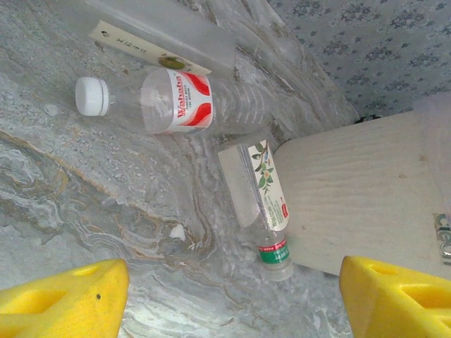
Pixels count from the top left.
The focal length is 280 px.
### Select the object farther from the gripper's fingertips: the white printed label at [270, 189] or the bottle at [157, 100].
The white printed label

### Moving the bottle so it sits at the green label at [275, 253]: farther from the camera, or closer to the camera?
Farther

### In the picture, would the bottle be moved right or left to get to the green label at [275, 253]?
Right

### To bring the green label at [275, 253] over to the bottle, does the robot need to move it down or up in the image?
Up

